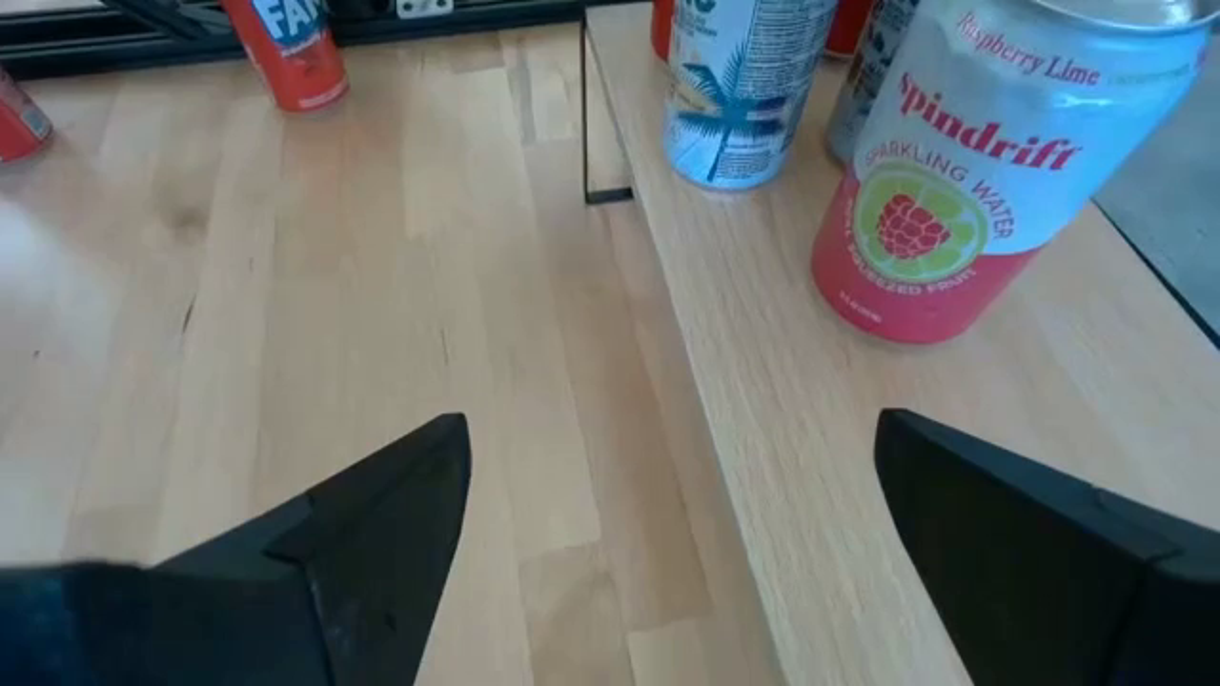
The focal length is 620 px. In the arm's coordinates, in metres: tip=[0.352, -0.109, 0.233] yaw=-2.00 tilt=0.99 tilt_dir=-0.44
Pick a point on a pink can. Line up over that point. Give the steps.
Pink can: at (963, 174)
Spot straight below the gripper: (622, 666)
Gap right in the image ≈ 0.083 m
Gap up in the image ≈ 0.084 m
Image right, in the arm's axes = (cos(yaw), sin(yaw)) = (cos(-2.00), sin(-2.00)) = (-0.416, -0.909)
Image up, in the arm's axes = (-sin(yaw), cos(yaw)) = (0.909, -0.416)
Move = gap right × image right + gap up × image up = 0.083 × (-0.416, -0.909) + 0.084 × (0.909, -0.416) = (0.042, -0.110) m
Goal = tip + move = (0.352, -0.109) + (0.042, -0.110) = (0.394, -0.219) m
Length of the move = √(0.042² + (-0.110)²) = 0.118 m
Lined up already (within 0.02 m)? 0.118 ≥ 0.02, so no
